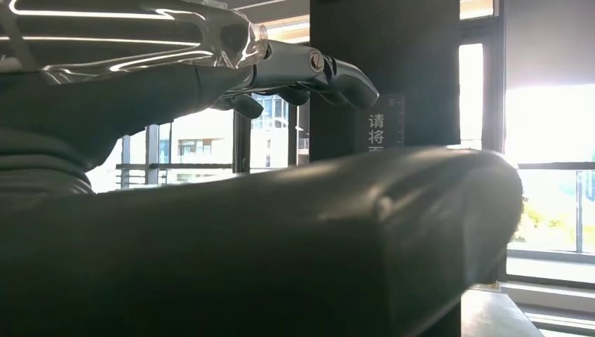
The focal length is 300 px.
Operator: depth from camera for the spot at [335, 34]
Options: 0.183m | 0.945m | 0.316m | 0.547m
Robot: 0.316m
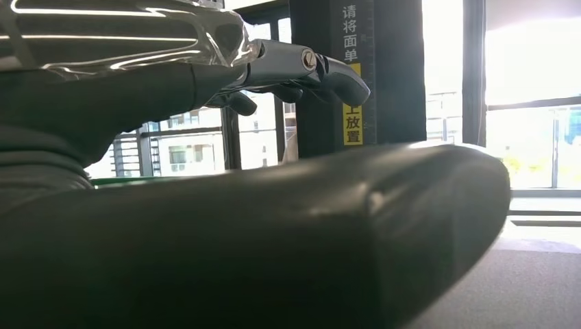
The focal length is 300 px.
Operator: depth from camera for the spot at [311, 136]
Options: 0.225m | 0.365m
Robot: 0.365m
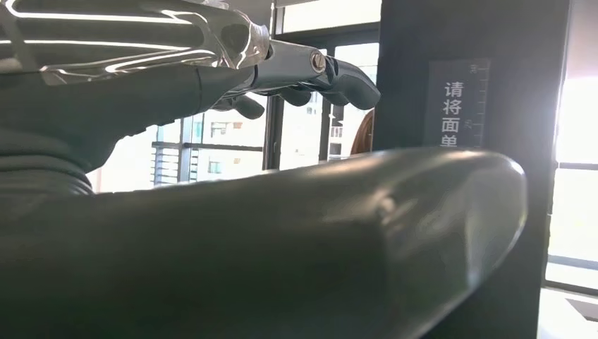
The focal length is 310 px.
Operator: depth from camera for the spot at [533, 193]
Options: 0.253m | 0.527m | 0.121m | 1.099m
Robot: 0.253m
